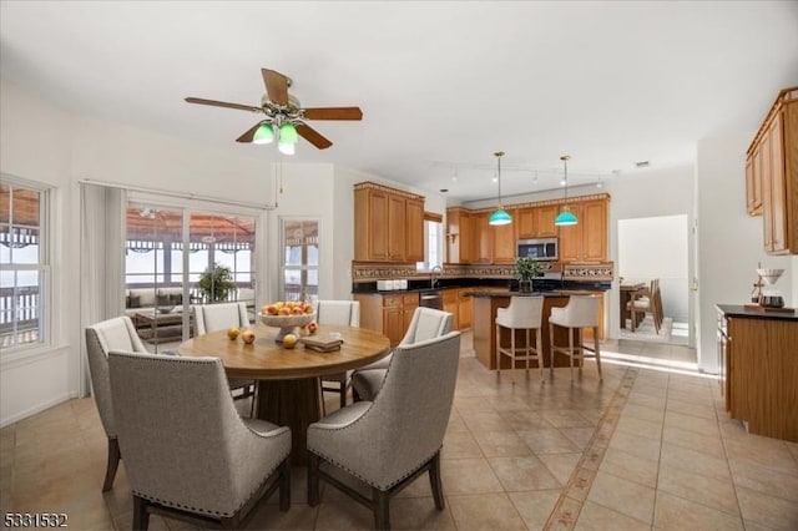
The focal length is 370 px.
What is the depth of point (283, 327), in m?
2.314
